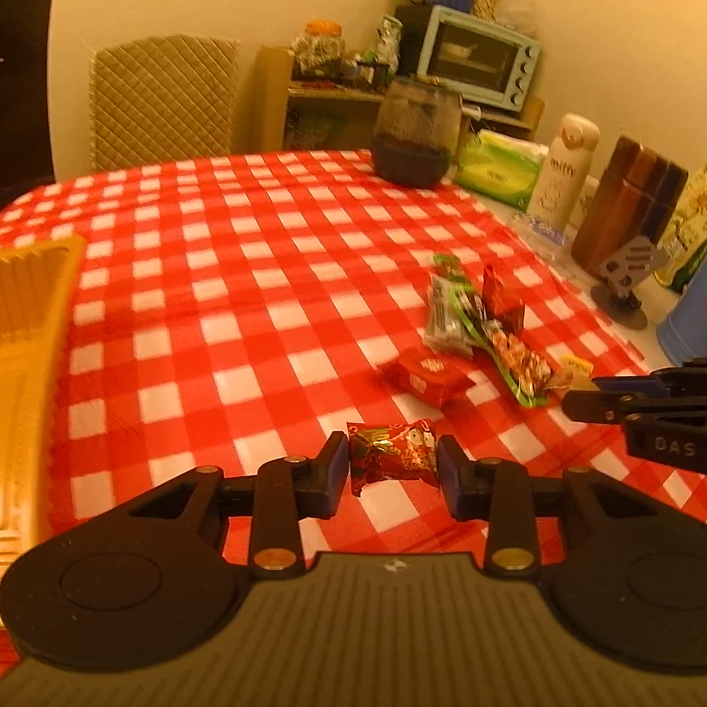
- Applying a synthetic depth-of-field filter focused right near the lens, which would lose less detail, the red square packet at x=430, y=374 or the red wrapped sweet?
- The red wrapped sweet
- Assuming identical actual sizes, which would cover more pixels: the red square packet at x=430, y=374 or the red wrapped sweet?
- The red wrapped sweet
